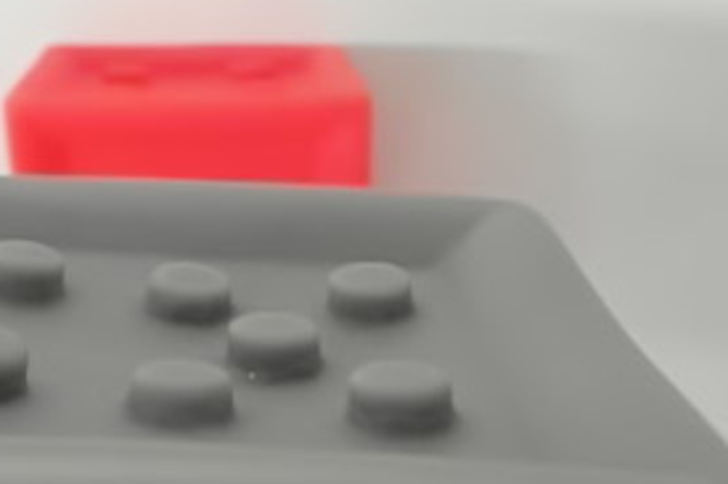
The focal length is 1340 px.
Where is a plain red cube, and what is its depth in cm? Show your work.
Pixel: (213, 112)
Endpoints: (6, 115), (369, 115)
Apparent size = 369 - 6 = 363 px
Actual size ≈ 5.2 cm
Depth = focal length × actual size / apparent size = 1340 × 5.2 / 363 = 19.2 cm
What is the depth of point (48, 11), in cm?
24.0
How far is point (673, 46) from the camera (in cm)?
24.2
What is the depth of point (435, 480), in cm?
6.9
